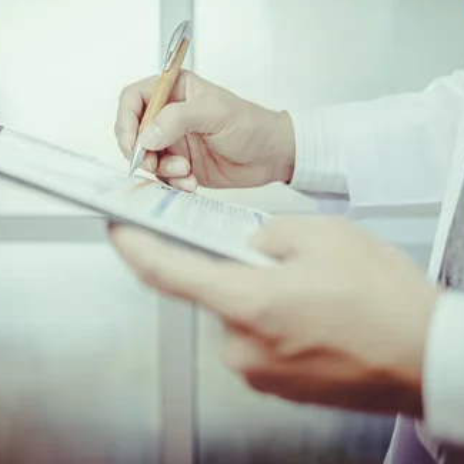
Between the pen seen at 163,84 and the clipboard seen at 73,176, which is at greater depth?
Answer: Of the pen seen at 163,84 and the clipboard seen at 73,176, the one sitting further away is the pen.
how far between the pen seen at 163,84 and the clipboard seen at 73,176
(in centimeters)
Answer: distance from the pen seen at 163,84 to the clipboard seen at 73,176 is roughly 20.7 cm
